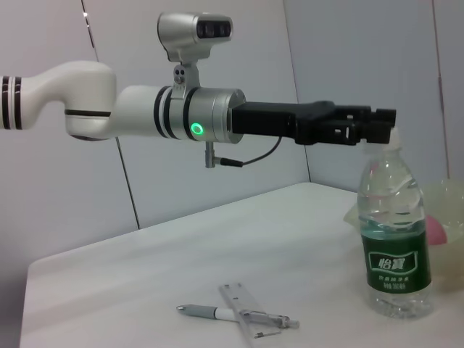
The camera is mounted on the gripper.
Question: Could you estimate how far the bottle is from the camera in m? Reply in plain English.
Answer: About 0.403 m from the camera.

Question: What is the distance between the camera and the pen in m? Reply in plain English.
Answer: 0.490 m or so.

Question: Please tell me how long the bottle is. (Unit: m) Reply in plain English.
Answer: 0.168 m end to end.

